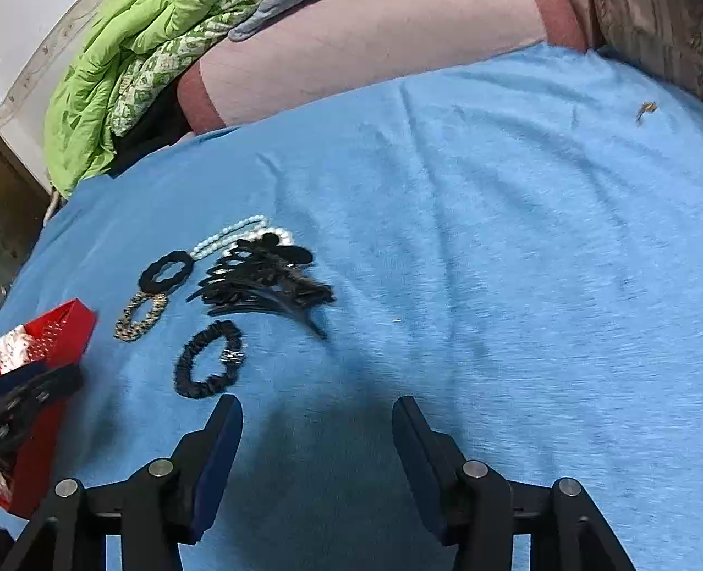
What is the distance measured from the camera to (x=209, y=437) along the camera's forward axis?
8.2 cm

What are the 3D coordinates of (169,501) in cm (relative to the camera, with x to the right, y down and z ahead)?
(-4.2, 5.0, 5.8)

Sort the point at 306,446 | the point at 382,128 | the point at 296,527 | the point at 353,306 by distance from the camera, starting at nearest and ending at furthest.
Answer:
the point at 296,527 → the point at 306,446 → the point at 353,306 → the point at 382,128

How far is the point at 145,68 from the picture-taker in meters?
0.50

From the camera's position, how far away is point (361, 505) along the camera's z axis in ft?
0.41

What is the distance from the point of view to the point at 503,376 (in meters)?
0.14

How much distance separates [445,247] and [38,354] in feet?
1.31

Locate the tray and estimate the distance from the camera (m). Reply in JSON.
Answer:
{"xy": [64, 328], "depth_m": 0.244}

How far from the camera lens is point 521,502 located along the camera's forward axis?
0.210 feet

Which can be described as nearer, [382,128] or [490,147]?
[490,147]

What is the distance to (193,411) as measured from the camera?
0.18 metres

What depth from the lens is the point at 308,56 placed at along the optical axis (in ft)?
1.57

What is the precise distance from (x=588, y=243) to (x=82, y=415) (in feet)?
1.33

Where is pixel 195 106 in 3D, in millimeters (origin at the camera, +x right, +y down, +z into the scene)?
(-300, -367, 555)

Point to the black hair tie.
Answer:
(209, 359)

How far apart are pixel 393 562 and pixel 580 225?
217 millimetres

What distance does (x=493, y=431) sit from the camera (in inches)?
5.06

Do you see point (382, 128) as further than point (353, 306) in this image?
Yes

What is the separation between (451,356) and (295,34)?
1.877 ft
